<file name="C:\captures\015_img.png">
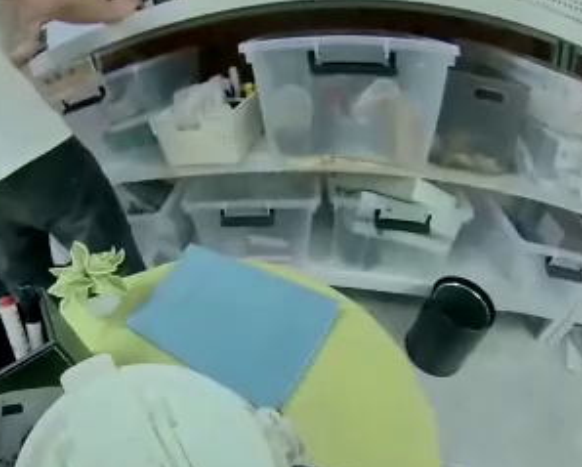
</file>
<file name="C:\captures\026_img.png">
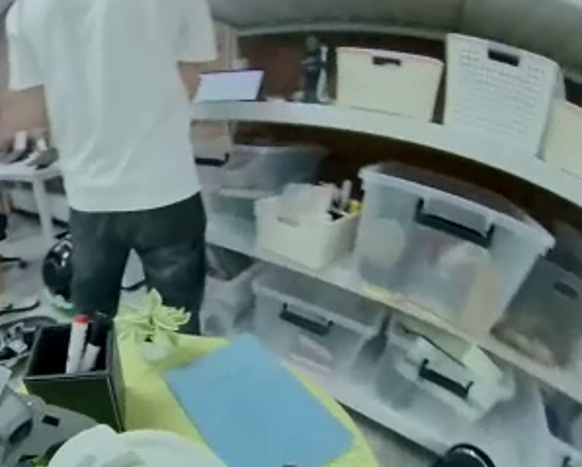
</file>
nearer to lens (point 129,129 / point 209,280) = point 129,129
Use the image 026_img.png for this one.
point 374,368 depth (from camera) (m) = 1.02
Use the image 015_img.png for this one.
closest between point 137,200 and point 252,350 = point 252,350
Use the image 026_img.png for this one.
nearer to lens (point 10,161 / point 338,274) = point 338,274
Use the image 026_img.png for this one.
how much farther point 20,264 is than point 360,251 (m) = 0.81
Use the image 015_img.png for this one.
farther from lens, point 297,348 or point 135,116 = point 135,116
